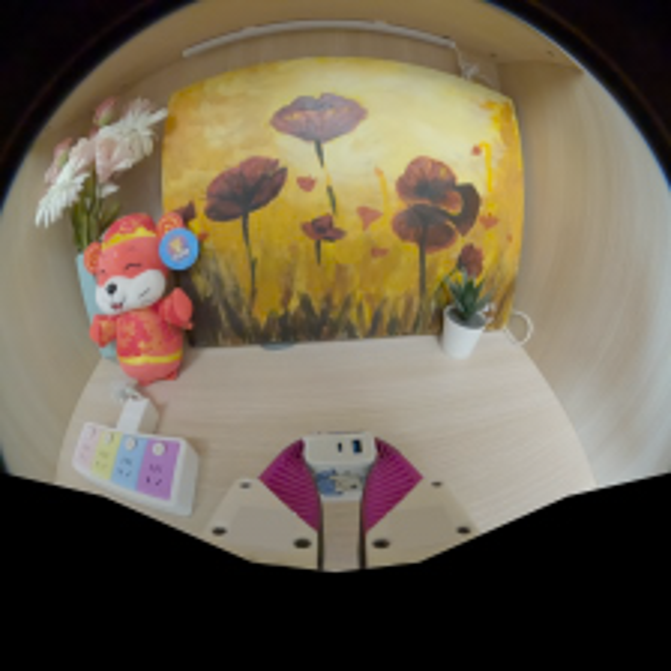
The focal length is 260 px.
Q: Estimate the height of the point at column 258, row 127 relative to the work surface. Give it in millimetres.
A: 291
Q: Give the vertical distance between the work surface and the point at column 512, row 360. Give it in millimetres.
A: 0
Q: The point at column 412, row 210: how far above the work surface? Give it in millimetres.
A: 175
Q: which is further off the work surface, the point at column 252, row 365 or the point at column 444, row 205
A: point at column 444, row 205
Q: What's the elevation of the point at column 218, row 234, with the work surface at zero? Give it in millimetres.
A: 162
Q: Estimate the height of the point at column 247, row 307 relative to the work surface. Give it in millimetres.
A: 63
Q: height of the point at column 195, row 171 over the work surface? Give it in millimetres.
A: 249
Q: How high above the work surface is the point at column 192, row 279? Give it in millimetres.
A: 111
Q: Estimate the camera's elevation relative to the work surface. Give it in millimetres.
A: 238
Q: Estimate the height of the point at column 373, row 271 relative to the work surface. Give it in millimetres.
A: 100
